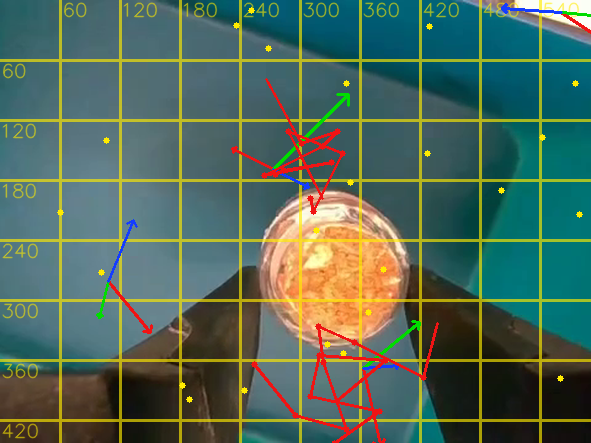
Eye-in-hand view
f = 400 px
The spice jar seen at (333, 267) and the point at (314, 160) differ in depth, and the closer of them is the spice jar seen at (333, 267).
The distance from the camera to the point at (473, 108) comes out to 163 millimeters.
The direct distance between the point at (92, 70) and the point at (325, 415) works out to 185 millimeters.
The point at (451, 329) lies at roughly 81 millimeters from the camera.
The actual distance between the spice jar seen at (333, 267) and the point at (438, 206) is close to 88 millimeters.
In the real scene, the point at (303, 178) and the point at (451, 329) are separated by 103 millimeters, point to point.
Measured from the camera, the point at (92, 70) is 168 millimeters away.
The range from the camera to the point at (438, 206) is 172 millimeters.
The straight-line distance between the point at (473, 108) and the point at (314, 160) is 69 millimeters.
